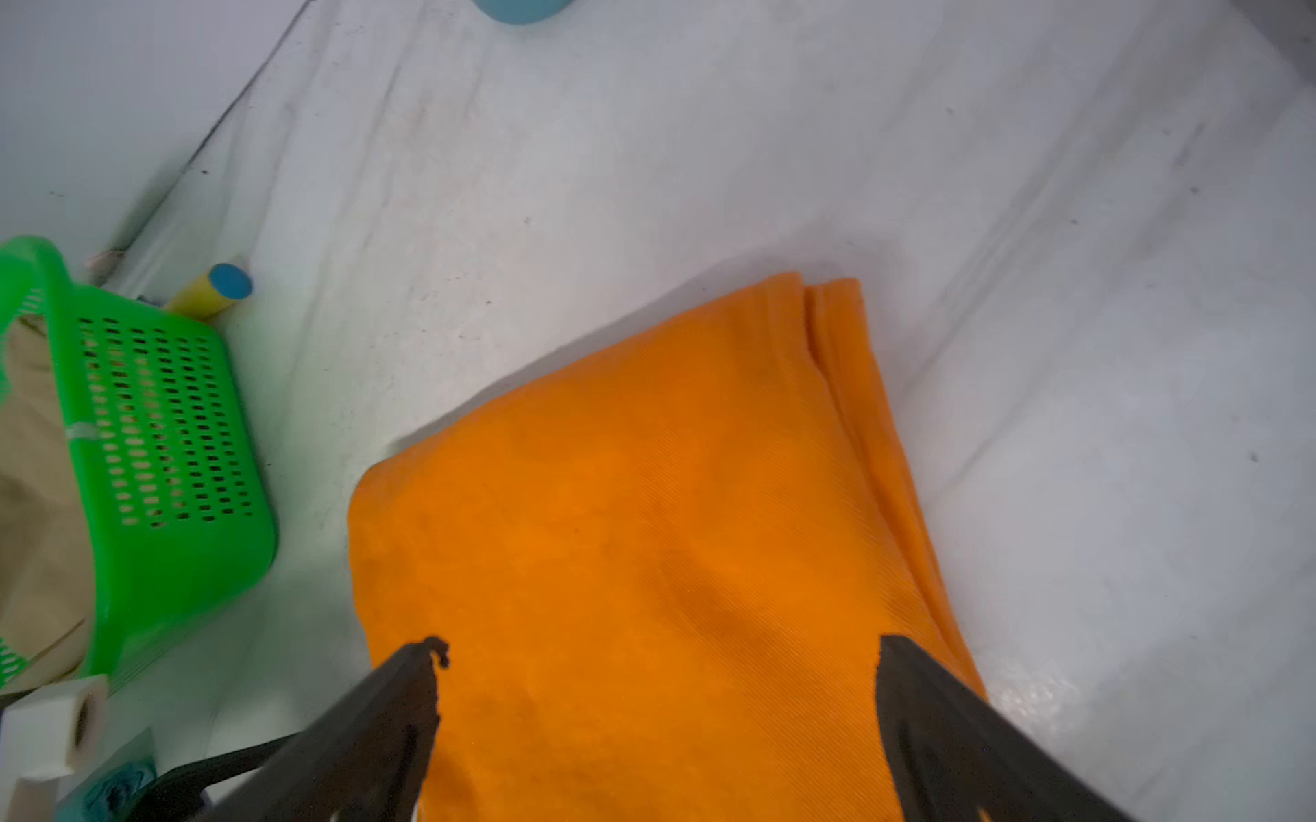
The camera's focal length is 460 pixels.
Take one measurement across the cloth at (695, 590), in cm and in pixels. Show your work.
True size ≈ 22.0 cm
Opposite edges: (452, 666), (922, 521)
Size in the image = √((922 - 452)² + (666 - 521)²) = 492 px
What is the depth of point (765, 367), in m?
0.17
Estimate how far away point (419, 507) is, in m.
0.23
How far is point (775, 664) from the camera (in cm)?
16.9
